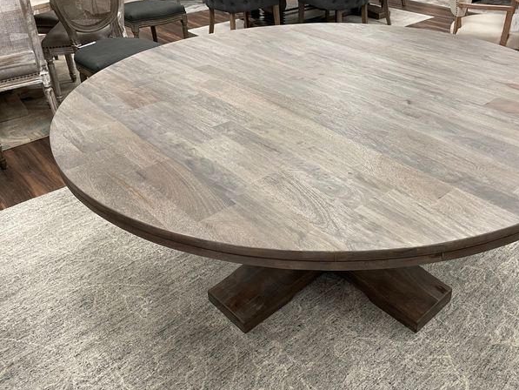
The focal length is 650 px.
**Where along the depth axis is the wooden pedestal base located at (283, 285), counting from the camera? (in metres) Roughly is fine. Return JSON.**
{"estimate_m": 2.76}

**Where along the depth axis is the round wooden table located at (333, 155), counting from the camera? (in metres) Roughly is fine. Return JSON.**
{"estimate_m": 2.22}

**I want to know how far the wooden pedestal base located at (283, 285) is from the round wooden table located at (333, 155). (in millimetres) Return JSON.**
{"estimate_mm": 794}

